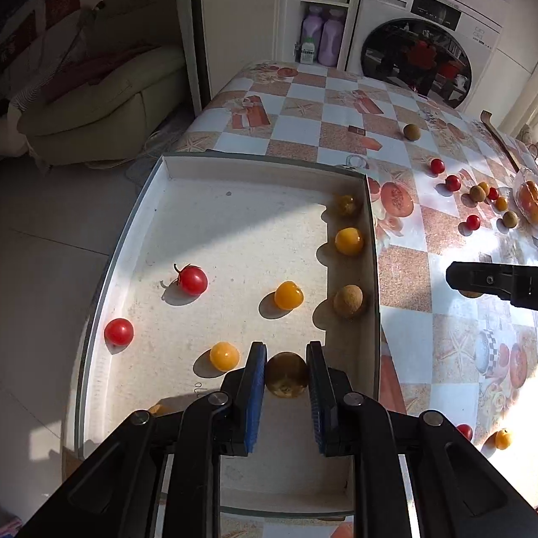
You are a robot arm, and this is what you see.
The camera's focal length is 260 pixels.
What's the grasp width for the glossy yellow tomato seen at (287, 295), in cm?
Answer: Approximately 2.1cm.
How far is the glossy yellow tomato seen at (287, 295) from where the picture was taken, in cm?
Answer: Approximately 18.9cm.
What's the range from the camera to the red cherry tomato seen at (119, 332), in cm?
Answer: Approximately 16.5cm.
